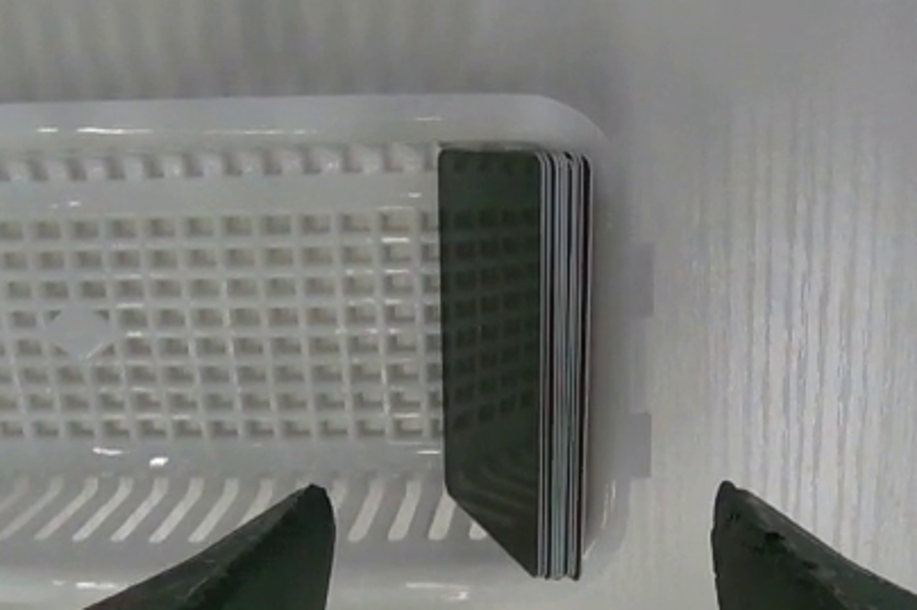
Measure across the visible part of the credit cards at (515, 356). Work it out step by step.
Actual size ≈ 8.4 cm
Endpoints: (515, 148), (515, 558)
Size in the image = 558 − 148 = 410 px
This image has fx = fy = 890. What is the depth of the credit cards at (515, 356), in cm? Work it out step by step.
Depth = focal length × actual size ÷ size in the image = 890 × 8.4 ÷ 410 = 18.2 cm
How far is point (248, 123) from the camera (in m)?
0.188
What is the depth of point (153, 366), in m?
0.224
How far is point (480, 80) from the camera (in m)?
0.205
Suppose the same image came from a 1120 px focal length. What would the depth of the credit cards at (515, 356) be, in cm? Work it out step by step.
Depth = focal length × actual size ÷ size in the image = 1120 × 8.4 ÷ 410 = 22.9 cm
